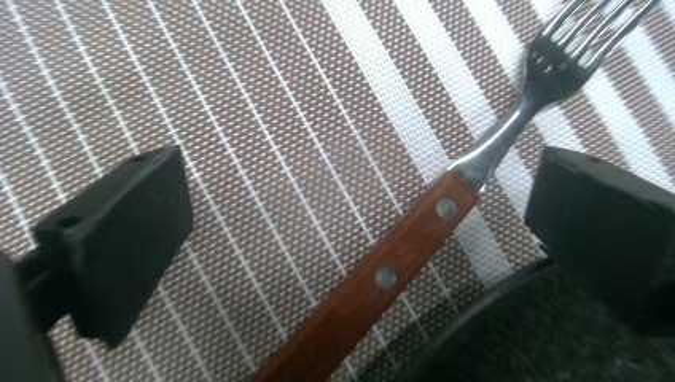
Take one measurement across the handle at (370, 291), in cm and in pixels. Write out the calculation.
Physical span ≈ 1.2 cm
Endpoints: (351, 273), (387, 306)
Apparent span = sqrt((387 - 351)^2 + (306 - 273)^2) = 49 px
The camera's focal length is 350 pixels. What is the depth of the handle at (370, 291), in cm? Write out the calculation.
Distance = focal length * physical span / apparent span = 350 * 1.2 / 49 = 8.6 cm
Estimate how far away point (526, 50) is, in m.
0.12
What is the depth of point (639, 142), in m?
0.12
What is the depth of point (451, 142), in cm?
11.4
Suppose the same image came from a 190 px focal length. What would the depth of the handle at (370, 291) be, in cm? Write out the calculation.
Distance = focal length * physical span / apparent span = 190 * 1.2 / 49 = 4.7 cm
